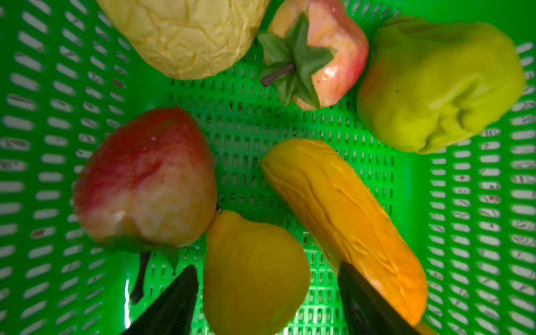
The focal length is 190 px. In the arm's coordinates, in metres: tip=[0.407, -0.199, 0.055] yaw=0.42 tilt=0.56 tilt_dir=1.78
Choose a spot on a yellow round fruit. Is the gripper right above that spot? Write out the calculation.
Yellow round fruit: pixel (255, 275)
Spot straight below the gripper: (266, 276)
Offset right in the picture ~ -0.007 m
Offset up in the picture ~ 0.006 m
Picture right, in the arm's axes = (cos(yaw), sin(yaw)) = (cos(0.42), sin(0.42)) = (0.913, 0.408)
Picture up, in the arm's axes = (-sin(yaw), cos(yaw)) = (-0.408, 0.913)
Move = offset right * picture right + offset up * picture up = -0.007 * (0.913, 0.408) + 0.006 * (-0.408, 0.913) = (-0.009, 0.003) m
Target = tip + move = (0.407, -0.199) + (-0.009, 0.003) = (0.398, -0.196) m
Distance to move = sqrt((-0.009)**2 + 0.003**2) = 0.009 m
Lined up (within 0.02 m)? 0.009 < 0.02, so yes
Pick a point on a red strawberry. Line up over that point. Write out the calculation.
Red strawberry: pixel (145, 179)
Spot straight below the gripper: (266, 276)
Offset right in the picture ~ -0.051 m
Offset up in the picture ~ 0.046 m
Picture right, in the arm's axes = (cos(yaw), sin(yaw)) = (cos(0.42), sin(0.42)) = (0.913, 0.408)
Picture up, in the arm's axes = (-sin(yaw), cos(yaw)) = (-0.408, 0.913)
Move = offset right * picture right + offset up * picture up = -0.051 * (0.913, 0.408) + 0.046 * (-0.408, 0.913) = (-0.065, 0.021) m
Target = tip + move = (0.407, -0.199) + (-0.065, 0.021) = (0.342, -0.178) m
Distance to move = sqrt((-0.065)**2 + 0.021**2) = 0.068 m
Lined up before moving (within 0.02 m)? 0.068 >= 0.02, so no
